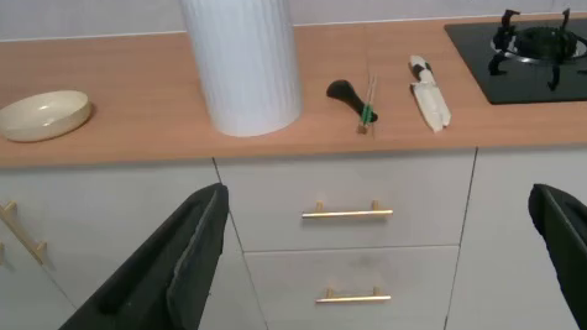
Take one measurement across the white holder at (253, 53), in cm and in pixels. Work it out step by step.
Real size ~ 12.8 cm
Edges: (196, 63), (294, 47)
Size in pixels = sqrt((294 - 196)**2 + (63 - 47)**2) = 99 px
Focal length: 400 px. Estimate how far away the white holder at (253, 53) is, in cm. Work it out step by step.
Distance from the camera = focal length * real size / size in pixels = 400 * 12.8 / 99 = 51.7 cm
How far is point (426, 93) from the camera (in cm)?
62.1
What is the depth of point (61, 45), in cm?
97.2
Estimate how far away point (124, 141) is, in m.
0.571
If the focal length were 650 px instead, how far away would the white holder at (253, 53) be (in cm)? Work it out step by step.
Distance from the camera = focal length * real size / size in pixels = 650 * 12.8 / 99 = 84.0 cm
